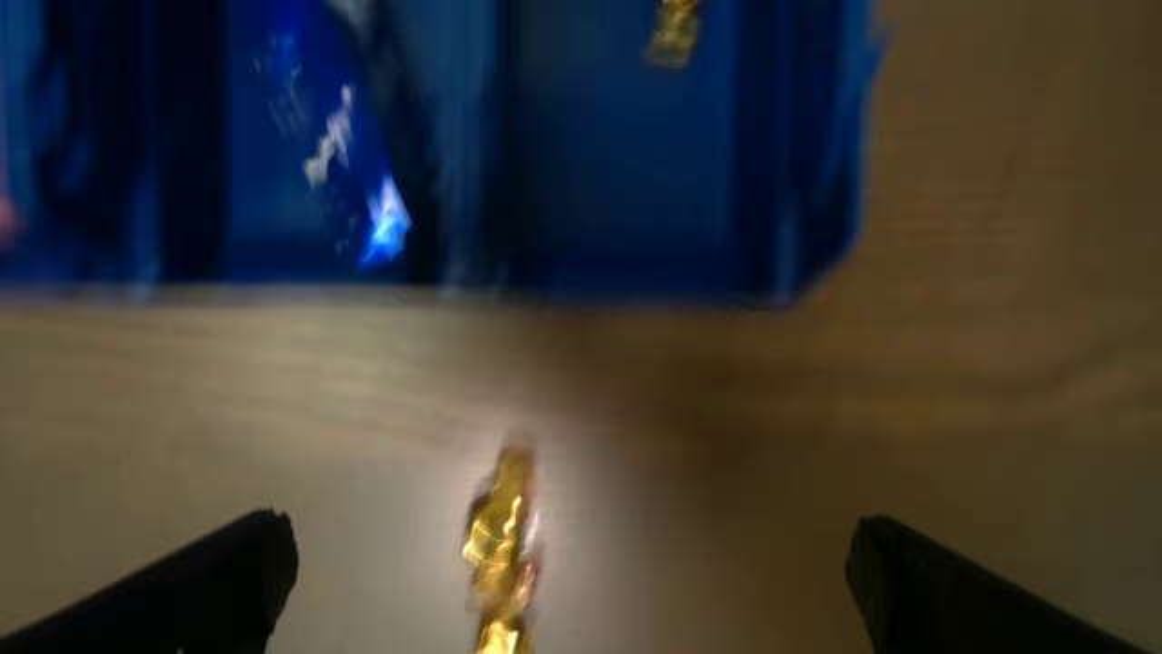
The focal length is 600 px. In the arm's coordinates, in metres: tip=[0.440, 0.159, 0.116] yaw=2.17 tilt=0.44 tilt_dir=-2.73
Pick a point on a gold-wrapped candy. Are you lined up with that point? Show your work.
Gold-wrapped candy: at (502, 556)
Going straight down, the gripper lands at: (553, 391)
Gap right in the picture: about -0.019 m
Gap up in the picture: about -0.063 m
Picture right, in the arm's axes = (cos(yaw), sin(yaw)) = (cos(2.17), sin(2.17)) = (-0.564, 0.826)
Picture up, in the arm's axes = (-sin(yaw), cos(yaw)) = (-0.826, -0.564)
Move = gap right * picture right + gap up * picture up = -0.019 * (-0.564, 0.826) + (-0.063) * (-0.826, -0.564) = (0.063, 0.020) m
Goal = tip + move = (0.440, 0.159) + (0.063, 0.020) = (0.503, 0.179) m
Distance to move = sqrt(0.063^2 + 0.020^2) = 0.066 m
Lined up (within 0.02 m)? 0.066 >= 0.02, so no
